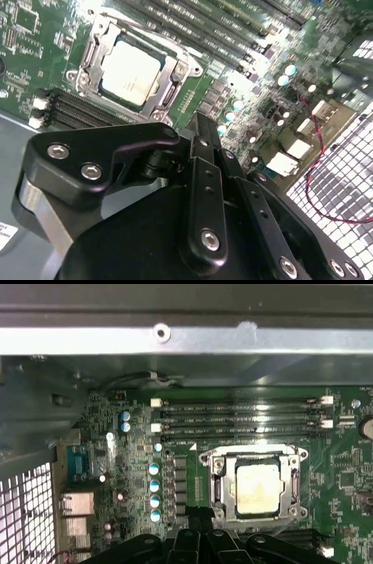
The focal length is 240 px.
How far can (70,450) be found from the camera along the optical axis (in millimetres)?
197

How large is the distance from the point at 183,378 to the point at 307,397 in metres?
0.121

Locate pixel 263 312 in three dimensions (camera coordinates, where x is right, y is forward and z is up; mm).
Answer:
(21, 63, 30)

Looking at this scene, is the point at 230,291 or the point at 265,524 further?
the point at 265,524

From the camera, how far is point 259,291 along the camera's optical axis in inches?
2.46

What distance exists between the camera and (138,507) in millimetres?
214

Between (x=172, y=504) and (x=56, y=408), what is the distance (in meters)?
0.134

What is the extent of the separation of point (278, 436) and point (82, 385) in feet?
0.559

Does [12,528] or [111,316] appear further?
[12,528]

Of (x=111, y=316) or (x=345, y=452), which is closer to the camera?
(x=111, y=316)

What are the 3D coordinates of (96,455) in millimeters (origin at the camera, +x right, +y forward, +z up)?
(-80, 209, -28)

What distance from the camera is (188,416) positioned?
21.3 centimetres

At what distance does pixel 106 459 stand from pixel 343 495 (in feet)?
0.747

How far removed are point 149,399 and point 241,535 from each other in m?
0.152

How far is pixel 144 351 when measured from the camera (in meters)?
0.062

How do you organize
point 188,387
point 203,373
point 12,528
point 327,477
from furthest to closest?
point 327,477 → point 188,387 → point 203,373 → point 12,528

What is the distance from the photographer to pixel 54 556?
0.169 meters

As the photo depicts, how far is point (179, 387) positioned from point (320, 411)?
0.127 meters

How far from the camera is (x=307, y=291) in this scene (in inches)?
2.51

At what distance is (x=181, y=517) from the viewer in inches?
8.33

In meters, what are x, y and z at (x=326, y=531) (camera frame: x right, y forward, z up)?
(0.136, 0.230, -0.104)

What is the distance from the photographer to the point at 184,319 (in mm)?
62

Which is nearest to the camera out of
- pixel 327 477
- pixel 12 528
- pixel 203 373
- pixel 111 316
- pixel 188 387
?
pixel 111 316
